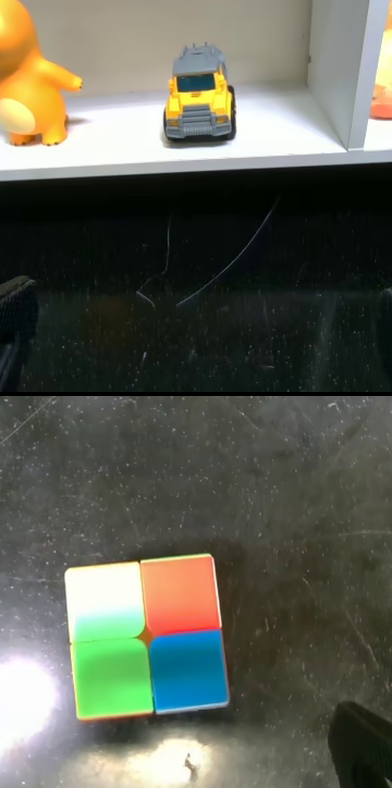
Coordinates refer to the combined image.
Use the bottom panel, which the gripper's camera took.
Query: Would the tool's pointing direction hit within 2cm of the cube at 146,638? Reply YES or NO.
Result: YES
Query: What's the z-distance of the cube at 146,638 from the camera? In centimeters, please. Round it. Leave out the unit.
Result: 12
